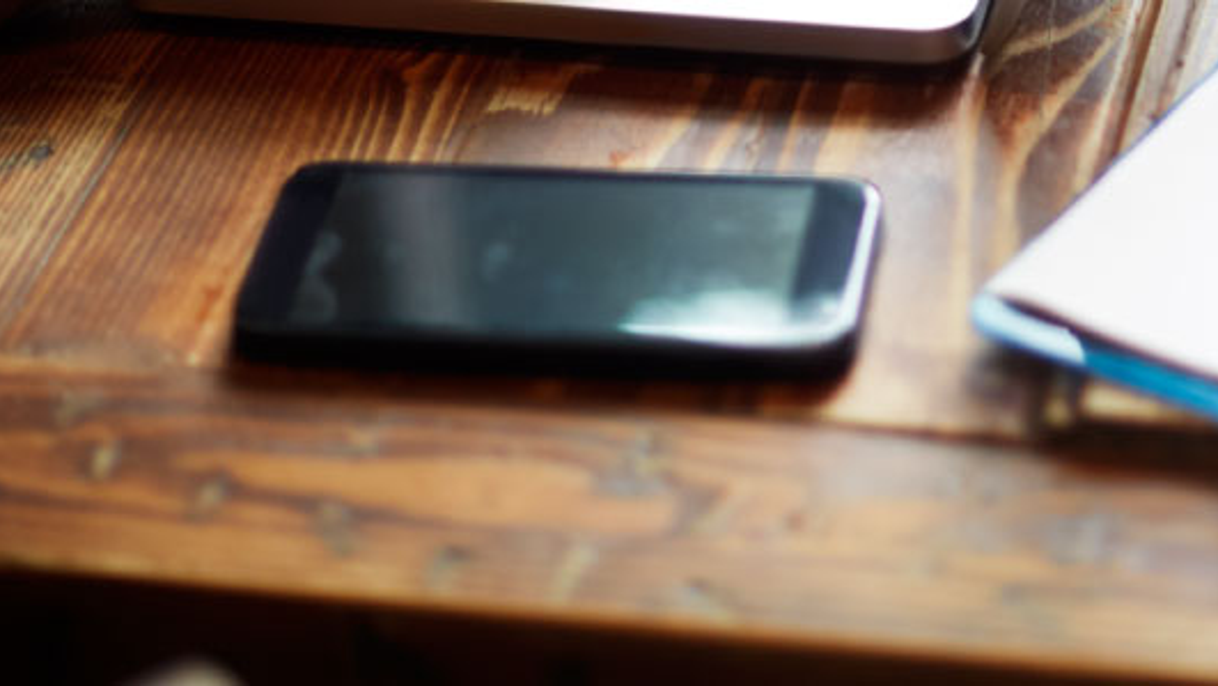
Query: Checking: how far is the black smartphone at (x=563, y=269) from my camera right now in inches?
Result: roughly 22 in
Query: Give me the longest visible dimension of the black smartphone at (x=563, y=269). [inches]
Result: roughly 6 in
